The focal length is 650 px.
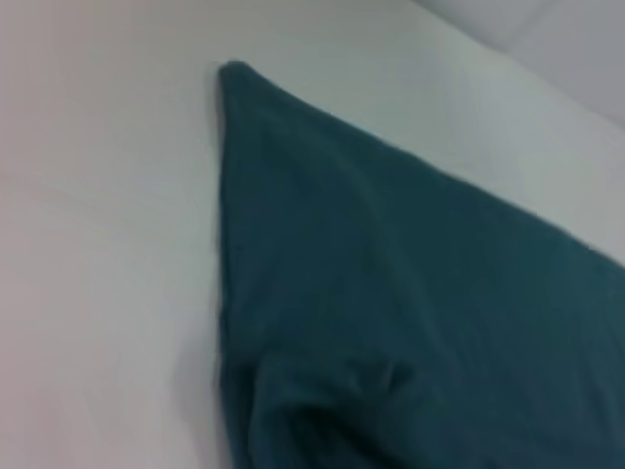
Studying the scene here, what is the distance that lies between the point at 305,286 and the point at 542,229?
0.304 meters

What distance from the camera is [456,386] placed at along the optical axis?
36.8 cm

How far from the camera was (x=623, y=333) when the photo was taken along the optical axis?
1.734ft

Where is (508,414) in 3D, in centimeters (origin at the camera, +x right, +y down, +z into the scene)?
(11.2, 10.3, 37.7)

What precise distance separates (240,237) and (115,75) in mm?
126

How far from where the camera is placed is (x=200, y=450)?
25.8 cm

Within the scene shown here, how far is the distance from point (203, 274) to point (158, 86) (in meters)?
0.143

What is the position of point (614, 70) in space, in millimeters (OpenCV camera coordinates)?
(420, -229, 924)

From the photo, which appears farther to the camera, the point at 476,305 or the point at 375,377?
the point at 476,305

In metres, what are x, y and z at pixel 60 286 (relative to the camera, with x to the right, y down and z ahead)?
(-0.104, 0.021, 0.271)

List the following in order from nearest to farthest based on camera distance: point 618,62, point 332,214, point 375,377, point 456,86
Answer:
point 375,377 → point 332,214 → point 456,86 → point 618,62

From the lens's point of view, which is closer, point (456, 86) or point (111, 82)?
point (111, 82)

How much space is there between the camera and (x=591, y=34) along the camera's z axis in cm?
87.9

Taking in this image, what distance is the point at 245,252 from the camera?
343 mm

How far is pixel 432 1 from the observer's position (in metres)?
0.821

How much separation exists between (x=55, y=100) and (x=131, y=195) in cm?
6.8

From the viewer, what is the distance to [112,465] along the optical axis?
23.4cm

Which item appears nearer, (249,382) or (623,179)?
(249,382)

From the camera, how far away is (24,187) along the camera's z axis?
0.293m

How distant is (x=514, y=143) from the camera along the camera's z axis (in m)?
0.681

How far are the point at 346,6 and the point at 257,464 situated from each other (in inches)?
20.45

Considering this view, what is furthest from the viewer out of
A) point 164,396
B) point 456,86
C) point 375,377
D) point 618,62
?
point 618,62

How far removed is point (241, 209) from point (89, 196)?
0.085 metres
